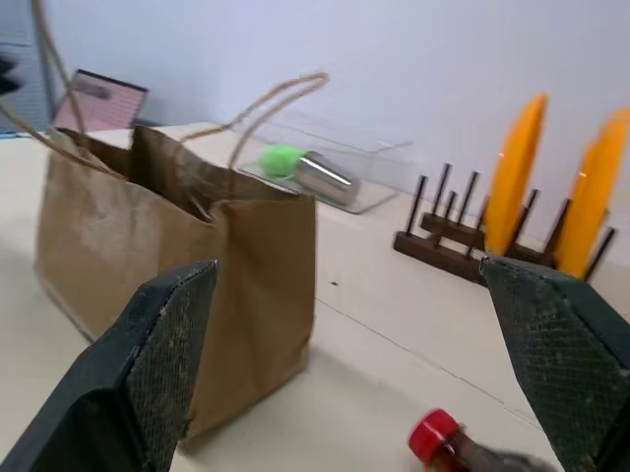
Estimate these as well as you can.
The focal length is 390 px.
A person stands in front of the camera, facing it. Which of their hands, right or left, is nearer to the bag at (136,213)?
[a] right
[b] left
a
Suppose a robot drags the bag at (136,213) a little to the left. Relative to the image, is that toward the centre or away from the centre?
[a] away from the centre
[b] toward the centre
a
